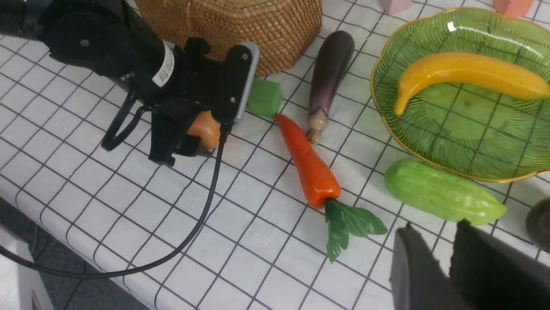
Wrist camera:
<question>Who's farther from the camera here, the cucumber at (443,197) or the small green block at (264,97)?</question>
<answer>The small green block.</answer>
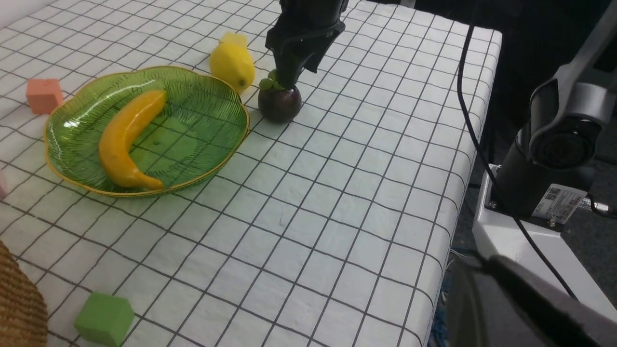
<question>Who's farther from the camera here, the spot at pixel (21,205) or the spot at pixel (466,154)?</question>
<answer>The spot at pixel (466,154).</answer>
